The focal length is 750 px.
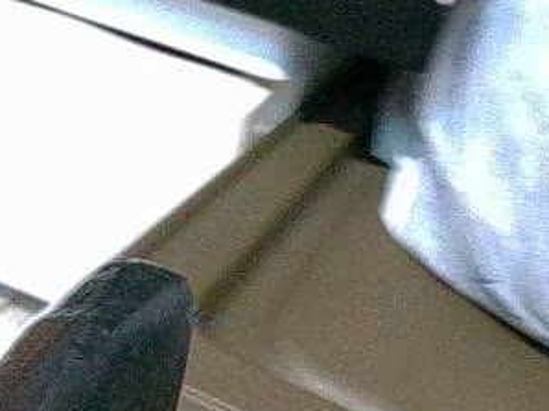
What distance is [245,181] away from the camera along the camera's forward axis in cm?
29.4

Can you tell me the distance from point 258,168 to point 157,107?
5.6cm

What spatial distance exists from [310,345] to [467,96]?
118 millimetres

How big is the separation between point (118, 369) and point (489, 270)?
22.7 centimetres

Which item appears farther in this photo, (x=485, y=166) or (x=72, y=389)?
(x=485, y=166)

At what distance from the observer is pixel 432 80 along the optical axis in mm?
320

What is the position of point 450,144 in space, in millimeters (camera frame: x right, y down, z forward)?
(70, -24, 290)

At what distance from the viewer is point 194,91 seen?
12.87 inches

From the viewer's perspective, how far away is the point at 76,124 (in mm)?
350

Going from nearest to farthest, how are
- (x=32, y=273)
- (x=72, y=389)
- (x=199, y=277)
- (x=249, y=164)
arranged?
(x=72, y=389) < (x=199, y=277) < (x=249, y=164) < (x=32, y=273)

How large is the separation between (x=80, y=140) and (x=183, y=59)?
2.37 inches

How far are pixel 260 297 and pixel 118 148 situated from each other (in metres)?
0.126

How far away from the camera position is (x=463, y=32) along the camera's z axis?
0.303m

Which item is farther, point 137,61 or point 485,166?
point 137,61

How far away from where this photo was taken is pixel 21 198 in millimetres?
385

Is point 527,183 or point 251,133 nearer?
point 527,183

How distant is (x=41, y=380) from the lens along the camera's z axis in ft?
0.226

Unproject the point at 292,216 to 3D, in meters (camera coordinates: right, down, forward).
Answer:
(0.008, 0.005, 0.300)

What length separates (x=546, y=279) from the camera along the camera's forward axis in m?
0.259

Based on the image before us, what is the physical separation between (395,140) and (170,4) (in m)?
0.118

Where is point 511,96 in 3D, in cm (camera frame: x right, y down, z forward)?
(8.6, -4.0, 26.4)

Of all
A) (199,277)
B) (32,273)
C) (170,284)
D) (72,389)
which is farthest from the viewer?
(32,273)

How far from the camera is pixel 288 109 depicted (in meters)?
0.350
